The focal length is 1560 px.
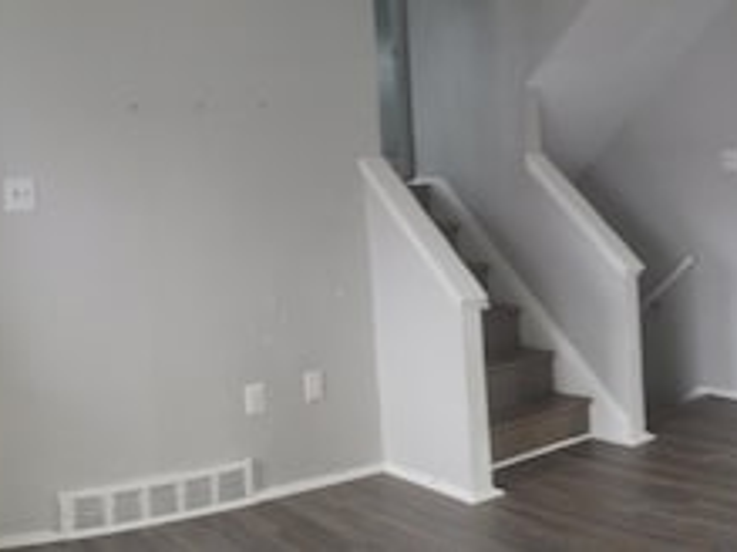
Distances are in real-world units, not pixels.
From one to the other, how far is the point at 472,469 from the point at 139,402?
110 centimetres

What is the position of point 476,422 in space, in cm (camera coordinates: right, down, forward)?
(36, 49, 515)

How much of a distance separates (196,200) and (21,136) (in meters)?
0.61

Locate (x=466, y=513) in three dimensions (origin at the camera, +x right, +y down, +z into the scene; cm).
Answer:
(32, 76, 500)

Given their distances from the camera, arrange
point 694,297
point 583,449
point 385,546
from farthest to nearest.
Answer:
point 694,297 > point 583,449 > point 385,546

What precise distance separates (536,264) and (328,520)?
180cm

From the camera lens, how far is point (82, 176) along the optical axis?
490 cm

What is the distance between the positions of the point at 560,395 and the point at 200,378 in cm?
163

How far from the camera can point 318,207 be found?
213 inches

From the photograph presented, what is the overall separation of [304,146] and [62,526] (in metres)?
1.48

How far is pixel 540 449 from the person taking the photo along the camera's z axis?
229 inches

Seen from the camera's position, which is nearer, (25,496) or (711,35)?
(25,496)

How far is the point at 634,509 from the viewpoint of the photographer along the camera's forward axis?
16.2 ft

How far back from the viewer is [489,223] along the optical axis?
6528mm

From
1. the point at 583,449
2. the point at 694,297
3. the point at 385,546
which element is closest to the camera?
the point at 385,546

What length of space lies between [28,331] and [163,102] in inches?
32.8

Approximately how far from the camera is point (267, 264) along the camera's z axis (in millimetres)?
5293

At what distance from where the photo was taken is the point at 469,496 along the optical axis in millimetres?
5167

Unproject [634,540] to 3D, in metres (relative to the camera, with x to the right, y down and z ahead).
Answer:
(0.79, 0.79, 4.57)

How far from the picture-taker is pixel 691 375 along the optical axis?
23.1 ft

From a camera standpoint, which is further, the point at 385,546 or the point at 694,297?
the point at 694,297

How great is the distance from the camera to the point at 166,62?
16.5ft

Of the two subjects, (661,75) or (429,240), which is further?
(661,75)
